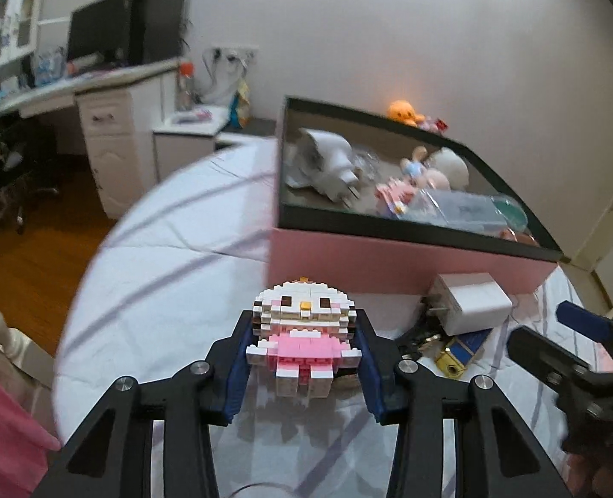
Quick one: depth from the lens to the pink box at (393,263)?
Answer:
149mm
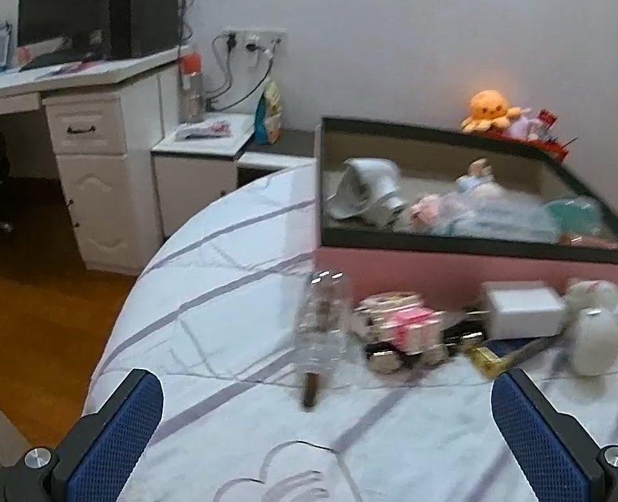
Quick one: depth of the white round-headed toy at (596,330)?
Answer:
198mm
